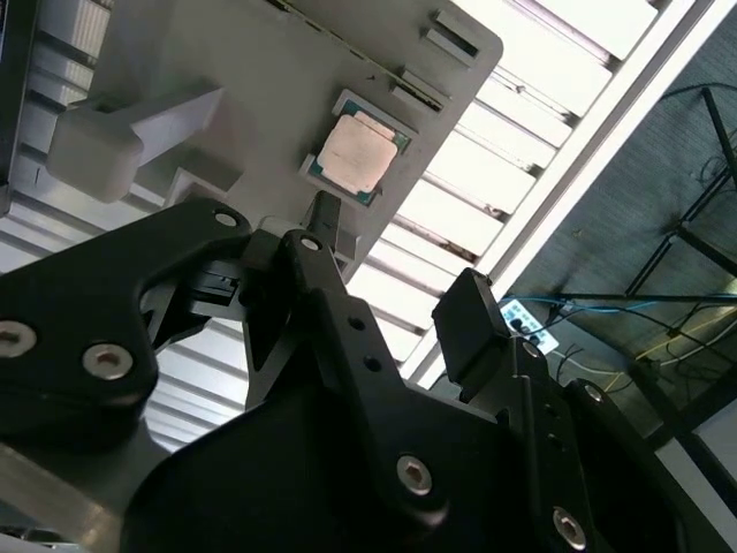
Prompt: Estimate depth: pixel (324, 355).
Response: 3 inches or so.

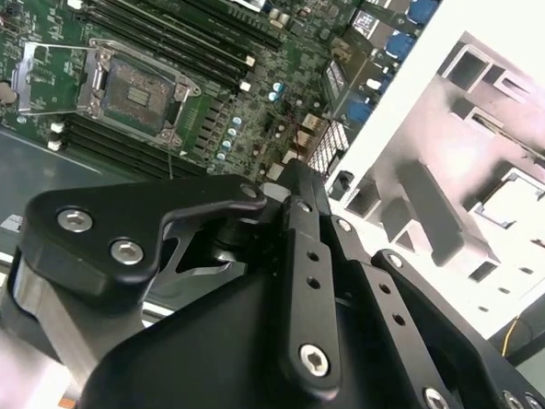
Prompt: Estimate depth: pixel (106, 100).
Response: 13 inches or so.

